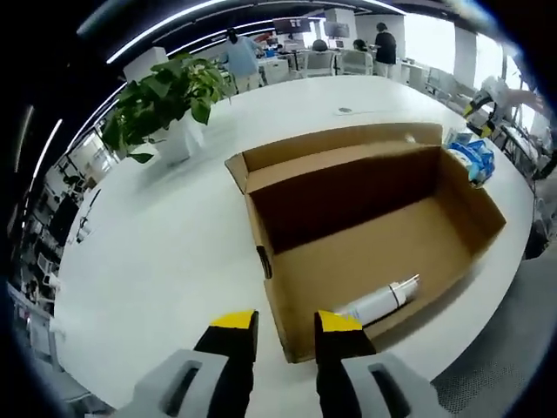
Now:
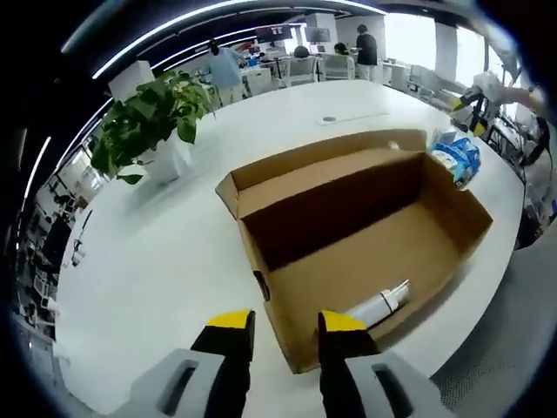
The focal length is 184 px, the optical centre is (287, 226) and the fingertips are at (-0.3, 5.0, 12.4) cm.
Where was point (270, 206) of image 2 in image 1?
[279, 183]
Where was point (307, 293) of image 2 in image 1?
[312, 279]
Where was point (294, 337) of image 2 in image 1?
[293, 324]
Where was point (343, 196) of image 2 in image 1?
[356, 181]
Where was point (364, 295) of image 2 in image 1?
[372, 286]
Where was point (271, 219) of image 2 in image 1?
[280, 197]
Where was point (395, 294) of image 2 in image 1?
[404, 288]
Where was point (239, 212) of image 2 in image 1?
[247, 187]
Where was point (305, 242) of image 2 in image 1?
[313, 227]
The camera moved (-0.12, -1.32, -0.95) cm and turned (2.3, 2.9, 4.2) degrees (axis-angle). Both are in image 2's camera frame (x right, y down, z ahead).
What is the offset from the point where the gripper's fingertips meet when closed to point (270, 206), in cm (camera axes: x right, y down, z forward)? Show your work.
Same point in image 1: (279, 183)
Lens distortion: too large to triangulate
Depth by eye ~ 18.7 cm
Right of the camera = (x - centre x) * depth / focal length = (270 - 287) * 18.7 / 184 = -1.7 cm
Down from the camera = (y - centre y) * depth / focal length = (206 - 226) * 18.7 / 184 = -2.0 cm
Offset = (right, down, depth) - fingertips = (-1.7, -2.0, 18.7) - (-0.3, 5.0, 12.4) = (-1.4, -7.0, 6.3) cm
Between the fingers? no
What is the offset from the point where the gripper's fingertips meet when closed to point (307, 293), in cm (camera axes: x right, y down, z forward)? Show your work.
Same point in image 1: (312, 279)
Lens distortion: small
Corrected for the turn = (312, 279) rotated by (-2.3, -2.9, -4.2) degrees = (307, 285)
Parallax in y = 285 - 293 = -8 px, too small to triangulate
Depth by eye ~ 21.3 cm
Right of the camera ~ 2.5 cm
Down from the camera ~ 8.0 cm
Offset = (right, down, depth) - fingertips = (2.5, 8.0, 21.3) - (-0.3, 5.0, 12.4) = (2.8, 3.0, 8.9) cm
Between the fingers? no
